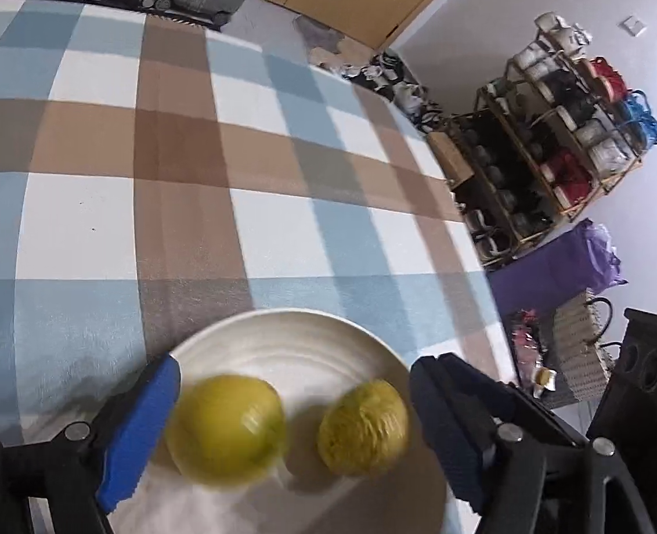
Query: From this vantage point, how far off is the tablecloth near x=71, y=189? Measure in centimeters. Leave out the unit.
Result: 14.8
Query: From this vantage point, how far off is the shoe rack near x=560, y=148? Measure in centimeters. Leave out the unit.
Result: 120.5
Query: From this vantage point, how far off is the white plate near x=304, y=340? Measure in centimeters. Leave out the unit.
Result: 17.8
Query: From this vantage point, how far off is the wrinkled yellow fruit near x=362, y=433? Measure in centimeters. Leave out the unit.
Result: 15.0
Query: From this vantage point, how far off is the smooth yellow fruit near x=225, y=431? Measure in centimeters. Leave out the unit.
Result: 11.3
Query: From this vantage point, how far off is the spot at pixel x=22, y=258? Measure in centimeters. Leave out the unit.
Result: 12.0
